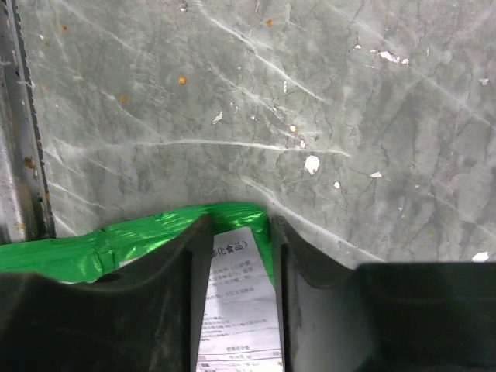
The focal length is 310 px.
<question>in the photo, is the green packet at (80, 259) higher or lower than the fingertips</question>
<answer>lower</answer>
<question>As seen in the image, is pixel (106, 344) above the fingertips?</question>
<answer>no</answer>
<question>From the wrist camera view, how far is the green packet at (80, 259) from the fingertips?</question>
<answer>0.093 m</answer>
